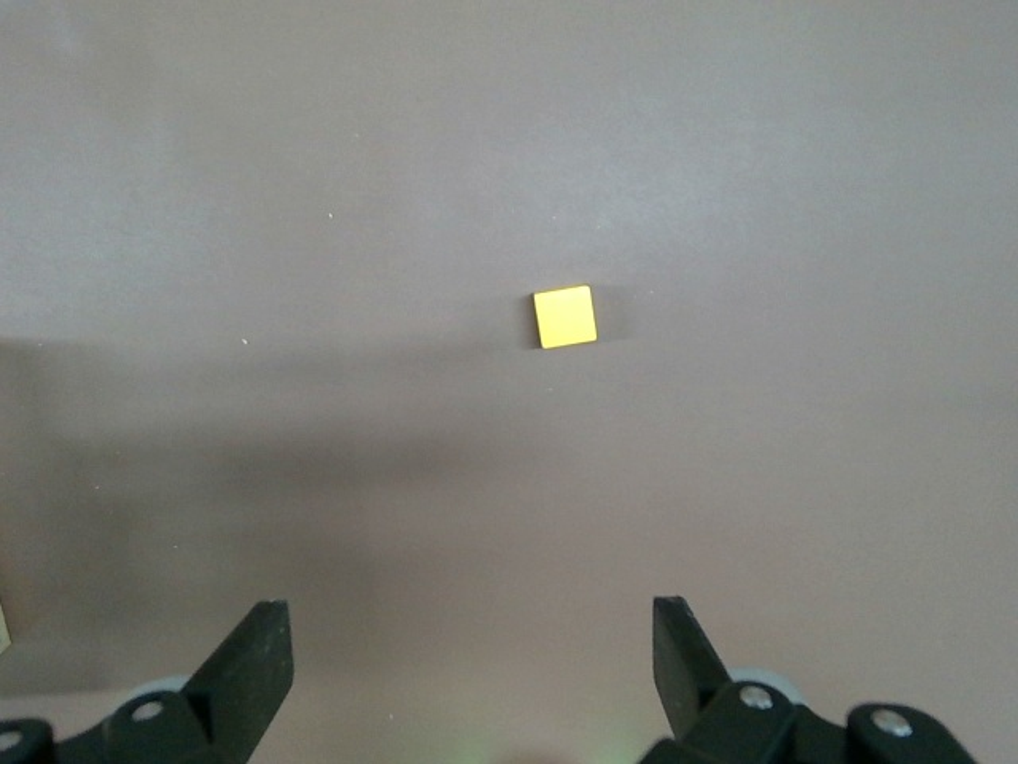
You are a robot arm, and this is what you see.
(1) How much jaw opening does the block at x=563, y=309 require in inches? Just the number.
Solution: 2.0
